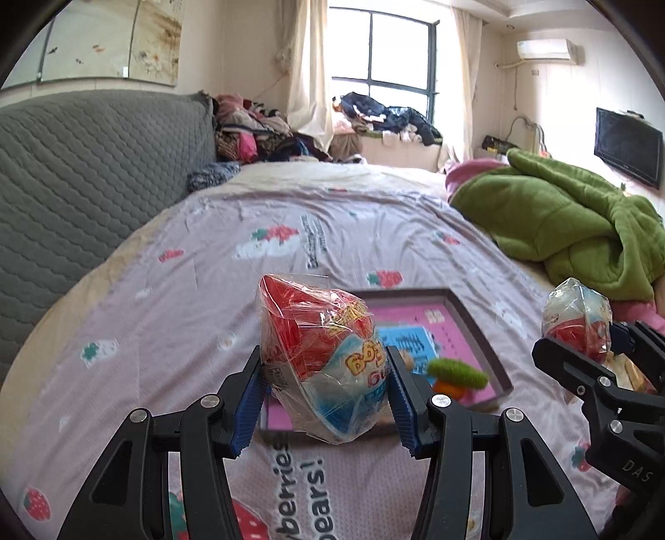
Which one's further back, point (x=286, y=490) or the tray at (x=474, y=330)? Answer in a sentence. Seen from the camera, of point (x=286, y=490) and the tray at (x=474, y=330) the further one is the tray at (x=474, y=330).
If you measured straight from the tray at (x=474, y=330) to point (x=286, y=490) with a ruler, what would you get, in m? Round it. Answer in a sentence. The distance from the tray at (x=474, y=330) to point (x=286, y=490) is 0.33 m.
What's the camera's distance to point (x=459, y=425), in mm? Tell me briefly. The distance between the lens and point (x=459, y=425) is 62 mm.
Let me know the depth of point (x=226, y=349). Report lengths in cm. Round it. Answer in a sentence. The estimated depth of point (x=226, y=349) from the camera is 33 cm.
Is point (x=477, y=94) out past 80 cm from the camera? yes
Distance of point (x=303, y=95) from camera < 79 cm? no
